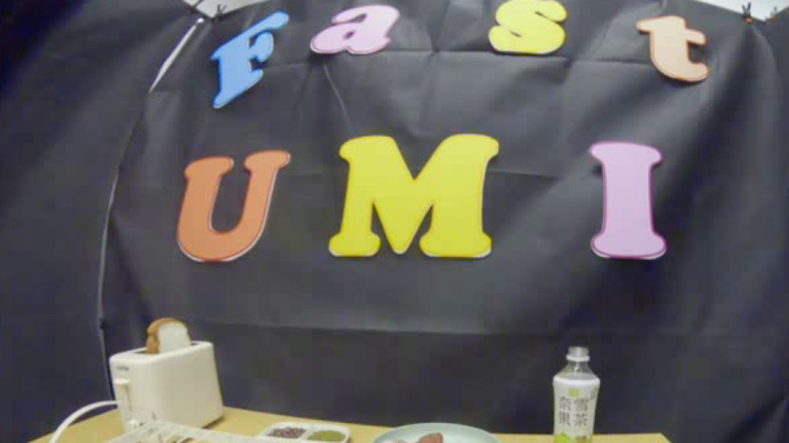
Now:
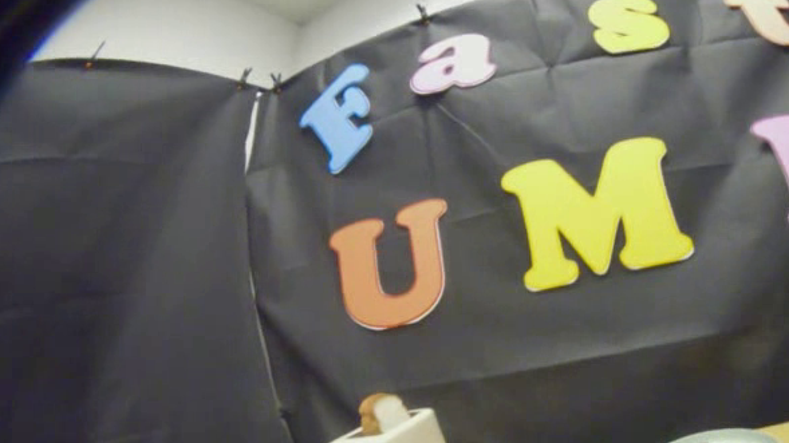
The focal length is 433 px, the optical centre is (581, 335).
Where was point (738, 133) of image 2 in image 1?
[578, 150]
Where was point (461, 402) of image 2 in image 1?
[246, 345]
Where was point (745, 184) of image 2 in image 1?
[563, 200]
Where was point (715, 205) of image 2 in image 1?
[527, 214]
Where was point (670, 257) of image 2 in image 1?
[465, 252]
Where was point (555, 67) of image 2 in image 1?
[439, 53]
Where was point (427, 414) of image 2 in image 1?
[205, 347]
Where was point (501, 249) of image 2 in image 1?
[321, 210]
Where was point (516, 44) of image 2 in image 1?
[418, 24]
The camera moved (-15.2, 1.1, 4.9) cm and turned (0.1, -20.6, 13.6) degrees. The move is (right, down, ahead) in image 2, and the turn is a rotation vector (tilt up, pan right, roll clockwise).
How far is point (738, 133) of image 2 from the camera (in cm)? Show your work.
In image 1: (578, 150)
Lens distortion: too large to triangulate
Depth by eye ~ 79.9 cm
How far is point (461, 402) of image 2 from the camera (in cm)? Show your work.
In image 1: (246, 345)
Lens distortion: too large to triangulate
Depth by eye ~ 92.6 cm
